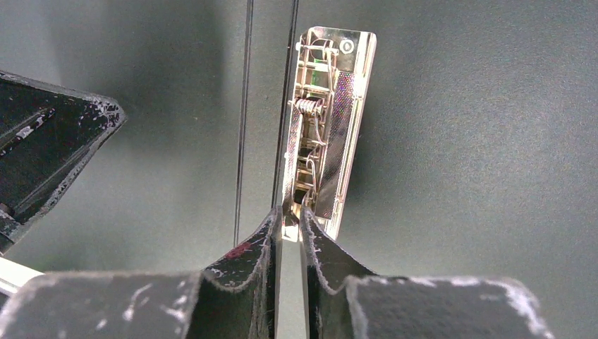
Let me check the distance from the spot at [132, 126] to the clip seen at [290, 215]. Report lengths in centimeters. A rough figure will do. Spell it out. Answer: ten centimetres
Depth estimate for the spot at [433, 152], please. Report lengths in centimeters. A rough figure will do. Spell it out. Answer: thirteen centimetres
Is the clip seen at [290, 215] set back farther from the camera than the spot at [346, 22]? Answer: yep
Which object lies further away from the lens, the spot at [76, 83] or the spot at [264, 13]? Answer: the spot at [76, 83]
